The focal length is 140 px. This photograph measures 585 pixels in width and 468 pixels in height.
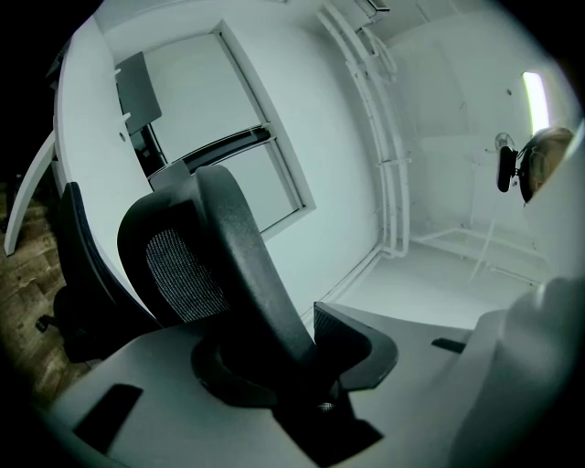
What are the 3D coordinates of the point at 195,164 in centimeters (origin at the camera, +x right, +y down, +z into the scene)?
(-72.0, -54.1, 84.2)

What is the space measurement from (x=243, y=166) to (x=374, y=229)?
1.838 m

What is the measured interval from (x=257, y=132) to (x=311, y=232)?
100.4 centimetres

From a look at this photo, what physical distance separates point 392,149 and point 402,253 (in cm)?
135.9

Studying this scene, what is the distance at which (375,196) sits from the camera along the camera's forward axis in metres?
1.675

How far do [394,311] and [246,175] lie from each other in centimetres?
218.4

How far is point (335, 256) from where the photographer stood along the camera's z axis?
4.963 feet

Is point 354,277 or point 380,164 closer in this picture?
point 380,164

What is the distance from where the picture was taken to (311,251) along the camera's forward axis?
130.9 centimetres

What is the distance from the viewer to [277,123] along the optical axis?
924 millimetres

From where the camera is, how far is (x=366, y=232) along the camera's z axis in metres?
1.741

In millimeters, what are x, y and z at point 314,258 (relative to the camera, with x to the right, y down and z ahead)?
(229, 217, 1351)

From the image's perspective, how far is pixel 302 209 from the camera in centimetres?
131.3

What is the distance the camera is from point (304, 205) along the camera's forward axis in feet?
4.374

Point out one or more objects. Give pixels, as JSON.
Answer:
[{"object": "chair", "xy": [242, 256]}]

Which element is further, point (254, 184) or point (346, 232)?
point (346, 232)

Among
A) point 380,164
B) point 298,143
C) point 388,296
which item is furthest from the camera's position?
point 388,296

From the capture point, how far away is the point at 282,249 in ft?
3.760
